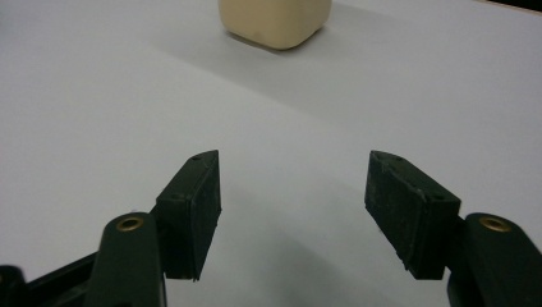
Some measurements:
Query: Need depth of the spot at 402,65 from the camera.
Result: 9.0 inches
Query: Q: distance between the cup located at 275,21 and the spot at 160,120?
Result: 4.5 inches
Query: Distance of the cup located at 275,21 from the lens?
Result: 8.4 inches
